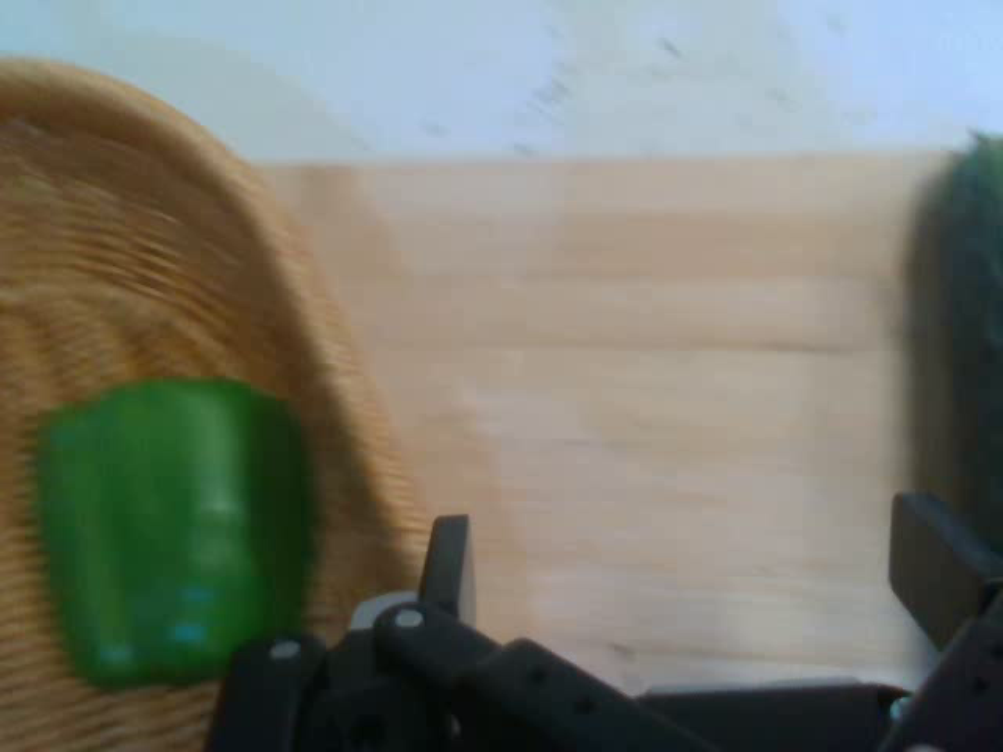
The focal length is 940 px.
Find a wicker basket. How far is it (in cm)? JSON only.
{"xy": [151, 259], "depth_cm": 31.5}
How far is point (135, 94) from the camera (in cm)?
28.0
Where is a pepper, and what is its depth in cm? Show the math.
Location: (176, 509)
Opposite edges: (163, 380), (190, 680)
Apparent span = sqrt((190 - 163)^2 + (680 - 380)^2) = 301 px
Real span: about 7.9 cm
Depth = focal length * real span / apparent span = 940 * 7.9 / 301 = 24.7 cm
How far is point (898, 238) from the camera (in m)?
0.307
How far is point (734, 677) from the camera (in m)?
0.274
